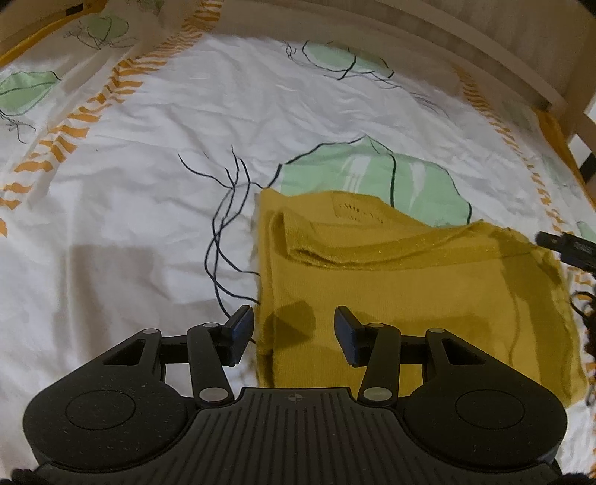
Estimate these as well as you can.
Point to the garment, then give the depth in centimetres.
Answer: (409,298), 19.7cm
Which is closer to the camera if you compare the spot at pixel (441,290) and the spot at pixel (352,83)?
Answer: That would be the spot at pixel (441,290).
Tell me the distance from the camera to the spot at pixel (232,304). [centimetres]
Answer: Its depth is about 17.4cm.
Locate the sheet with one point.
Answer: (130,186)
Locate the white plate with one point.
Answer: I can't spot any white plate.
